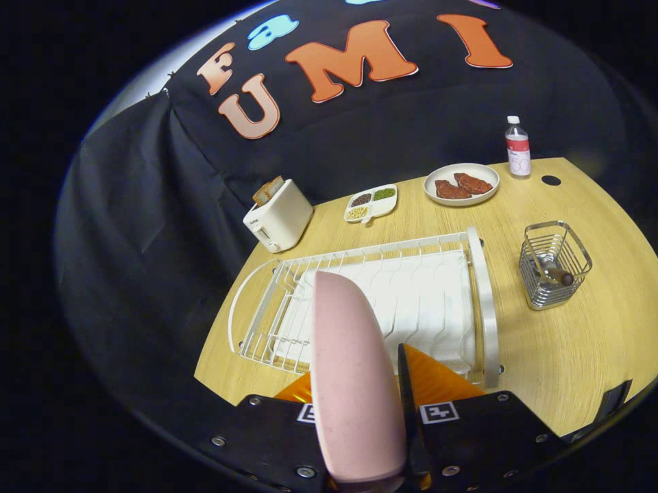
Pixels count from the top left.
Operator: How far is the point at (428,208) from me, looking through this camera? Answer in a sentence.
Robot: The point at (428,208) sits about 485 millimeters away.
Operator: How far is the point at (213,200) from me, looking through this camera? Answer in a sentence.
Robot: The point at (213,200) sits about 1000 millimeters away.
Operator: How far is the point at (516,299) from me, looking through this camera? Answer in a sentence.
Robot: The point at (516,299) sits about 221 millimeters away.
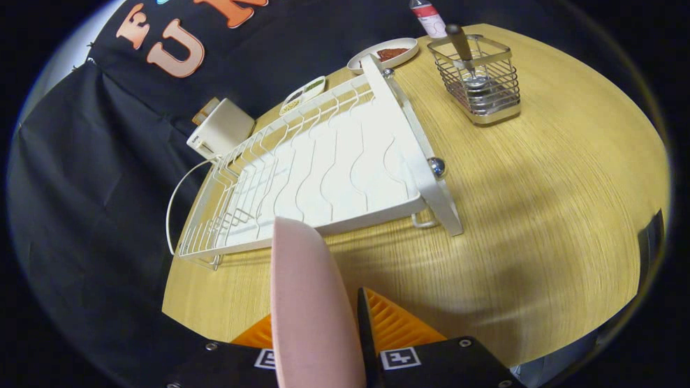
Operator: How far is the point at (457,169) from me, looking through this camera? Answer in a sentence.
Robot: The point at (457,169) sits about 204 millimeters away.
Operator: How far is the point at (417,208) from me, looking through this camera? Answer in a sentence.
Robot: The point at (417,208) sits about 139 millimeters away.
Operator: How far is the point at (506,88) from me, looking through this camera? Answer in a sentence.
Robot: The point at (506,88) sits about 164 millimeters away.
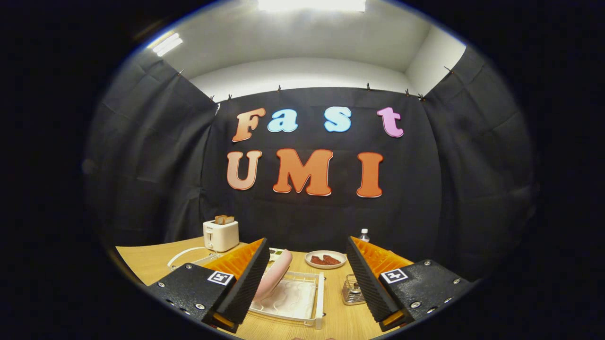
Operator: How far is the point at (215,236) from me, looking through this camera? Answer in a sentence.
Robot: The point at (215,236) sits about 557 millimeters away.
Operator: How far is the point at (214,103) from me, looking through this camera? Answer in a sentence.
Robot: The point at (214,103) sits about 1281 millimeters away.
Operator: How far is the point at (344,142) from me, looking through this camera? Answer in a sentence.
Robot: The point at (344,142) sits about 939 millimeters away.
